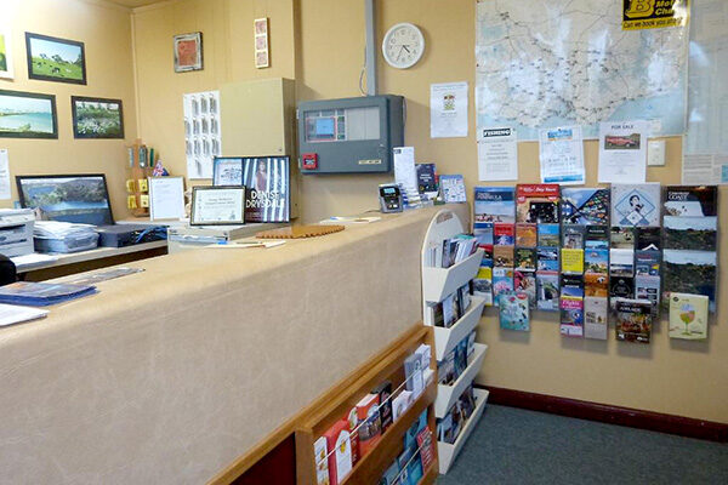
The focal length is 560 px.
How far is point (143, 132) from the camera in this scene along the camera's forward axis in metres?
4.17

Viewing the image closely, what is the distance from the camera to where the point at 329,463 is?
1.54 m

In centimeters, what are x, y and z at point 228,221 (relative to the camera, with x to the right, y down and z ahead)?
(-80, -13, 331)

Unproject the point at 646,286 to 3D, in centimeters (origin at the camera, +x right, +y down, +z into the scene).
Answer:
(135, 21, 269)

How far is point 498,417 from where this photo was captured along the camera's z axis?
295 centimetres

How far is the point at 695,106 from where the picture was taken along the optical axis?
8.37 feet

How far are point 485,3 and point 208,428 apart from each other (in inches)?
101

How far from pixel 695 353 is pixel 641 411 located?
0.39m

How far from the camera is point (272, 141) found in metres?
3.38

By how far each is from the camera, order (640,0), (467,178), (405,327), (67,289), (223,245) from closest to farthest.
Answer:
(67,289), (223,245), (405,327), (640,0), (467,178)

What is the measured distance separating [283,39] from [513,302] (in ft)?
6.80

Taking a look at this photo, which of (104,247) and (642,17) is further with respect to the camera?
(104,247)

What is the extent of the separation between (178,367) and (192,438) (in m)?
0.15

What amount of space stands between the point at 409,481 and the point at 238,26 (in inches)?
115

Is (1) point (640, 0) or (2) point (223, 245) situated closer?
(2) point (223, 245)

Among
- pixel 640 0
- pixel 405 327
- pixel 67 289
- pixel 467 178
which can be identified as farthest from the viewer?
pixel 467 178

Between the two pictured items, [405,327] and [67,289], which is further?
[405,327]

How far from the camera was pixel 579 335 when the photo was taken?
2.86 meters

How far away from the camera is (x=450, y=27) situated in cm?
301

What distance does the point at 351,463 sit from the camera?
163 cm

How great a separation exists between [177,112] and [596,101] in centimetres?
278

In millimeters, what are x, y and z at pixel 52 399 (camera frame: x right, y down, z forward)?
(-475, 240, 855)

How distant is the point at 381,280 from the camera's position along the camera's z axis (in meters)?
1.95
